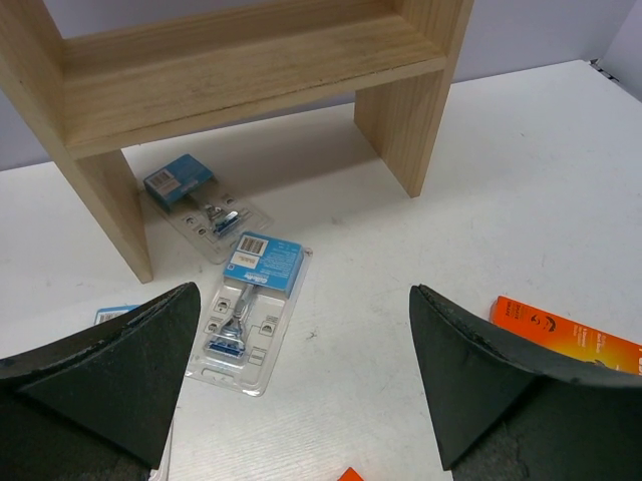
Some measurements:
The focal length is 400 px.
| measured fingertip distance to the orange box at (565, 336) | 38.8 cm. |
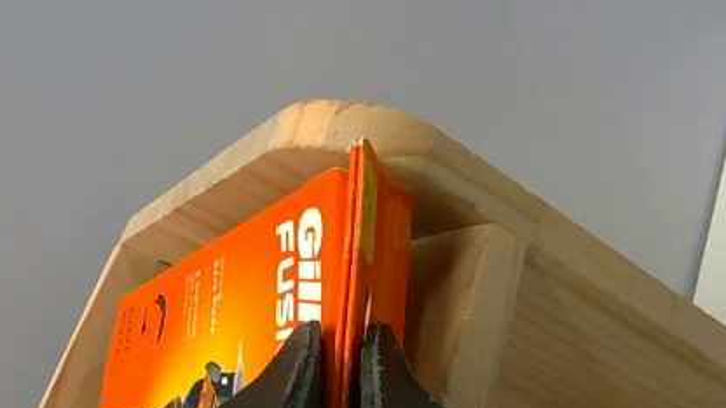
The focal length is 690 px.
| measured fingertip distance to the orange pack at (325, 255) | 1.9 cm. |
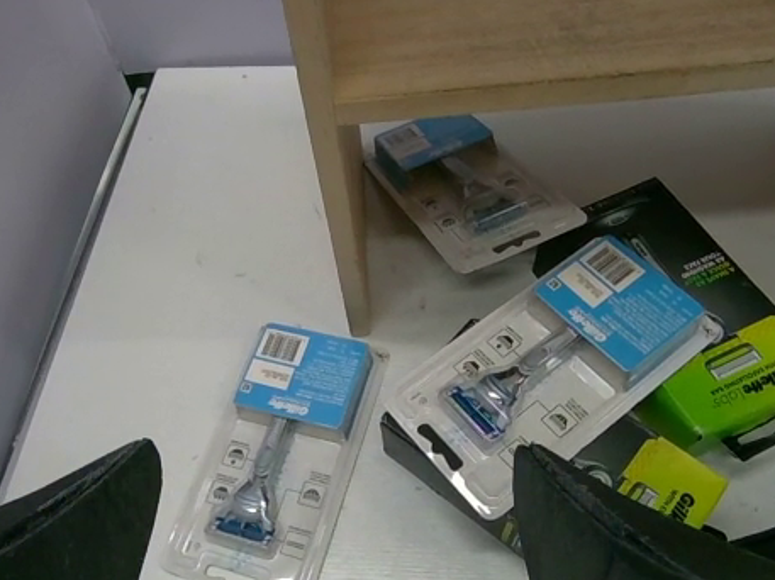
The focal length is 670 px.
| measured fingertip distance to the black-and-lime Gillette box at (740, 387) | 34.8 cm. |
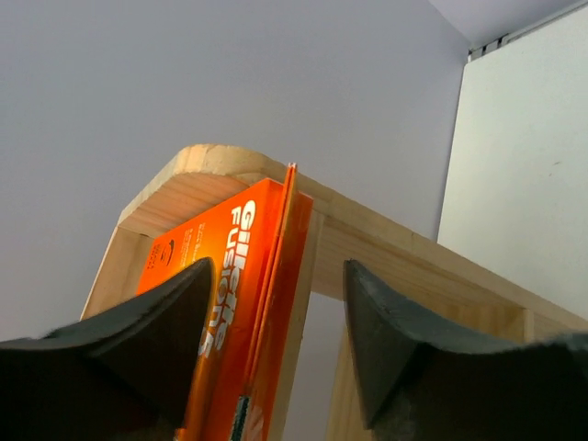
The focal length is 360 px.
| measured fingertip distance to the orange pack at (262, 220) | 2.3 cm. |
